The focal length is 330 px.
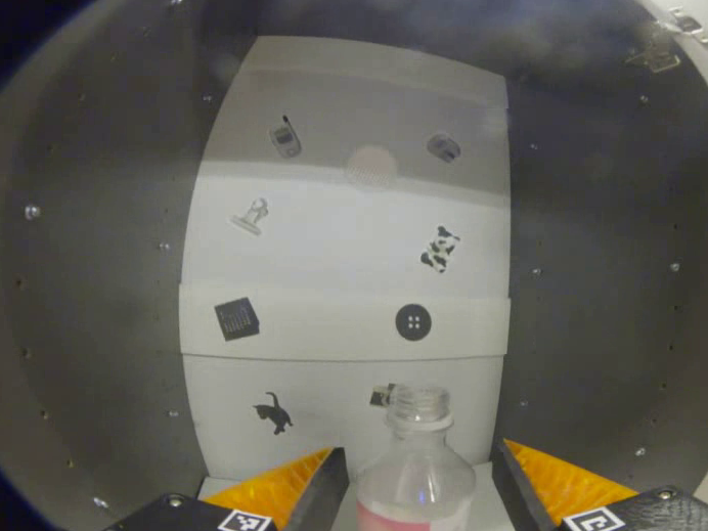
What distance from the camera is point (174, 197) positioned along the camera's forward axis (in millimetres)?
264

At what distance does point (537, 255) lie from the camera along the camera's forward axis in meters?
0.311

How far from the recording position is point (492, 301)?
13.81 inches

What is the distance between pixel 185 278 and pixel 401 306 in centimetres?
22.6

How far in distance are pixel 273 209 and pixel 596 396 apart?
14.33 inches

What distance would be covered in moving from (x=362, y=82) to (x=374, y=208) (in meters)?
0.199

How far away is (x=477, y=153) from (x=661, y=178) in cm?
24.5

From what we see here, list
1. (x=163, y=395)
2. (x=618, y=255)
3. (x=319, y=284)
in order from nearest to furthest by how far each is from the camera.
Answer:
(x=618, y=255) < (x=163, y=395) < (x=319, y=284)

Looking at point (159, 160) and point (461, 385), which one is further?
point (461, 385)

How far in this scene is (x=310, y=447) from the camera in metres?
0.301

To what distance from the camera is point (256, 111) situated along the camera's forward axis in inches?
13.05

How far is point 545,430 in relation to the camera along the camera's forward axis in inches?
9.82

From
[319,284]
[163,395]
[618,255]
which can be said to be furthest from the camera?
[319,284]

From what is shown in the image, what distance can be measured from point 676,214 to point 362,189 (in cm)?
29.6

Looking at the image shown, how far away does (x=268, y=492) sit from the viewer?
0.311ft

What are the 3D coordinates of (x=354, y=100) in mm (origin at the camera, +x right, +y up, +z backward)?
(-9, 228, -354)

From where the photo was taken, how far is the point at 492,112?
1.264 ft

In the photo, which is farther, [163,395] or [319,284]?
[319,284]

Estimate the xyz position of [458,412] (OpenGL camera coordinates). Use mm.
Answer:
(117, -198, -334)

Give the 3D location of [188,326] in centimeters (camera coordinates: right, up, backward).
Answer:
(-16.9, -6.5, -29.4)

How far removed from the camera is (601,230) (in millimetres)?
221

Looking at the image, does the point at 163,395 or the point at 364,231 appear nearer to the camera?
the point at 163,395

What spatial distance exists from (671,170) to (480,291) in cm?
25.2
